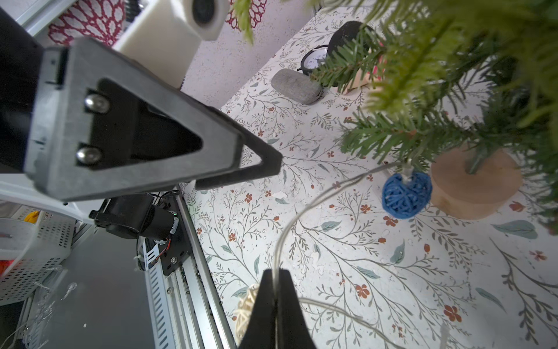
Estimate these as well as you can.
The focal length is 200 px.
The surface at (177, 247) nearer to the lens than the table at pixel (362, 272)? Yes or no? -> no
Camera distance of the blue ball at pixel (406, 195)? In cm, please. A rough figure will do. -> 19 cm
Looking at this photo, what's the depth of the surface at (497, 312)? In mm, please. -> 196 mm
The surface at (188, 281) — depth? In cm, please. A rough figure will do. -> 38 cm
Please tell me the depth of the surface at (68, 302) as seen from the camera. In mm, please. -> 509 mm
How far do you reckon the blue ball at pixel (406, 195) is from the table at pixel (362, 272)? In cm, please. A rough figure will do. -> 13 cm
